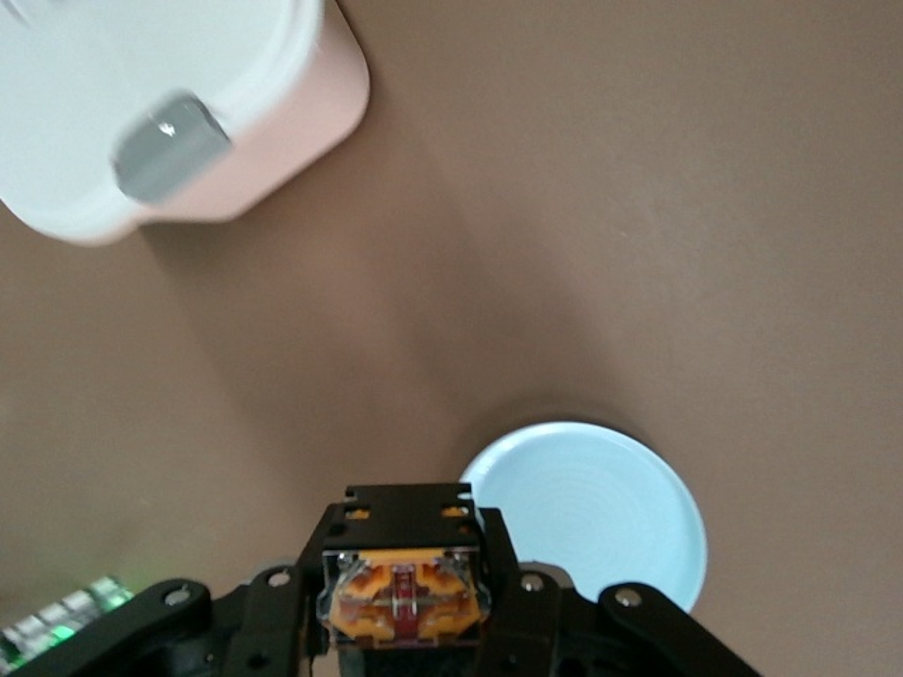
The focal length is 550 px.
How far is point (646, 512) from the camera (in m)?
0.391
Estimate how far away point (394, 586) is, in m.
0.115
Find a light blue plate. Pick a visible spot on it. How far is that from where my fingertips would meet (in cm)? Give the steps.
Where the fingertips would meet: pixel (419, 539), depth ≈ 16.4 cm
Light blue plate: pixel (594, 507), depth ≈ 40.1 cm
Ahead = object depth - fingertip depth = 40.1 - 16.4 = 23.7 cm
Right of the fingertips ≈ 11.4 cm
Down from the fingertips ≈ 6.3 cm
Straight-line distance = √(ahead² + right² + down²) = √(23.7² + 11.4² + 6.3²) = 27.0 cm
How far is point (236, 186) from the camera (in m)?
0.376
